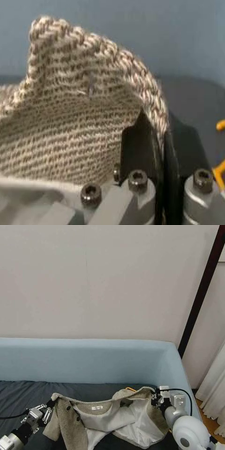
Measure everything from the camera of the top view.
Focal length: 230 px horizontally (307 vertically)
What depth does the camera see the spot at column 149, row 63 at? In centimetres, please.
55.4
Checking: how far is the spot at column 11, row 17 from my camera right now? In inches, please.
21.5
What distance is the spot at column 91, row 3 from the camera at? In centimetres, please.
49.6
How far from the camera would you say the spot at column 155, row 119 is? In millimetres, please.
120
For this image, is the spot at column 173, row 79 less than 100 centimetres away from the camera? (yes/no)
yes
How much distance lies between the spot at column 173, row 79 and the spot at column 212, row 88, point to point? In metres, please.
0.093
